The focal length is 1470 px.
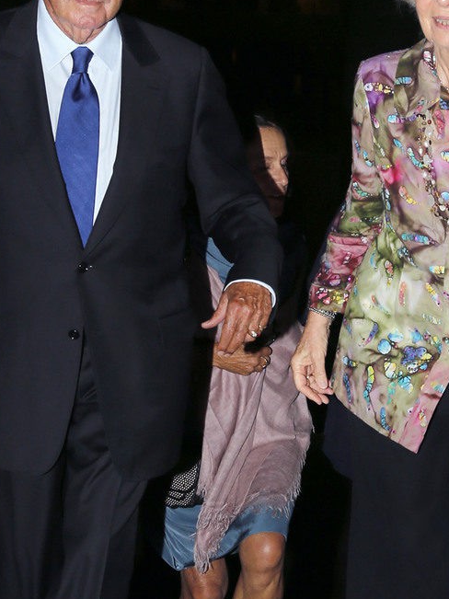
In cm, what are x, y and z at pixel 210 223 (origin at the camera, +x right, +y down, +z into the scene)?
(-3, -14, 273)

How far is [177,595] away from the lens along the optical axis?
17.2ft

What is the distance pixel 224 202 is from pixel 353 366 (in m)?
0.40

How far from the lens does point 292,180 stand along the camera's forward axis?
139 inches

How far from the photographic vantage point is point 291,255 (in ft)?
10.7

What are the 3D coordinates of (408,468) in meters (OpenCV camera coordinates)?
(0.32, 0.29, 2.52)

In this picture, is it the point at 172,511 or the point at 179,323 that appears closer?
the point at 179,323

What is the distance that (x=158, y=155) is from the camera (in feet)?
8.59

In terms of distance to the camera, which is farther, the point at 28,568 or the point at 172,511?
the point at 172,511

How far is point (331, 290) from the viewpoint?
265 cm

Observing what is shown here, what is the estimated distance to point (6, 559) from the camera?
265 centimetres

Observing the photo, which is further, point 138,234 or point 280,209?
point 280,209

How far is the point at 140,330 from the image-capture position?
260cm

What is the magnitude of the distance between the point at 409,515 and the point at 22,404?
701 millimetres

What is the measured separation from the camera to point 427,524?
2.56m

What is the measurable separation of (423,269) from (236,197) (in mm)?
412

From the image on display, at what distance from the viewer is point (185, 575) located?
3.27 m

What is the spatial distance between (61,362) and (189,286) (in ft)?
1.27

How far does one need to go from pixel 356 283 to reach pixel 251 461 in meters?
0.79

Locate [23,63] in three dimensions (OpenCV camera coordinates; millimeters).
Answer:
(-349, -409, 2579)

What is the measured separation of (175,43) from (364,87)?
0.38 meters
